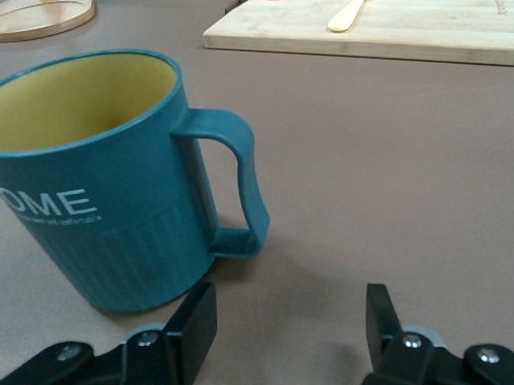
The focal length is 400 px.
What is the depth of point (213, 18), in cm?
51.3
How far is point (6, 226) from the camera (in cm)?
23.9
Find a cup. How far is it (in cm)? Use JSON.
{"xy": [84, 191], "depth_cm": 13.7}
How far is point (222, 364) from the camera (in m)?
0.167
